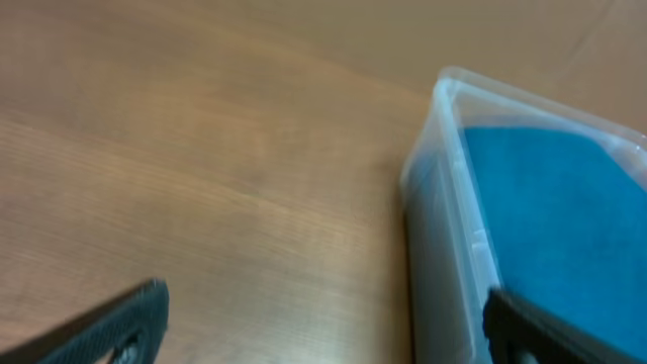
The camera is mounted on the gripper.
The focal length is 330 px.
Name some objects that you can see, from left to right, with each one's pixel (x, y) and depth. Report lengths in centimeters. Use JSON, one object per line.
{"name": "clear plastic bin", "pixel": [413, 194], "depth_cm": 36.9}
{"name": "blue cloth", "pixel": [567, 226], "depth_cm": 26.2}

